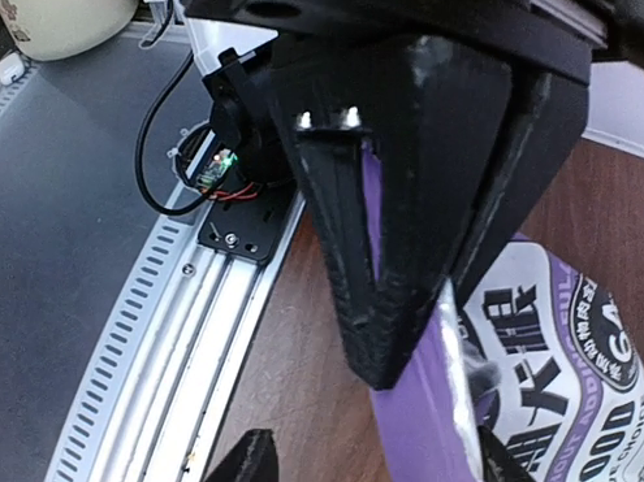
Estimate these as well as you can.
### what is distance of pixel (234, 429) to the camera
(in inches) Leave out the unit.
12.4

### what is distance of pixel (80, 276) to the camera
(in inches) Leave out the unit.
14.8

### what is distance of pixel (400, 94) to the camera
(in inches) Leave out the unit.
2.4

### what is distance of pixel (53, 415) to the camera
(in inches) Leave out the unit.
12.4

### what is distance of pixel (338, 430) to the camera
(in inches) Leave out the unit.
12.3

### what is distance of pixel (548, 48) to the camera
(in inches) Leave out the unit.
2.6

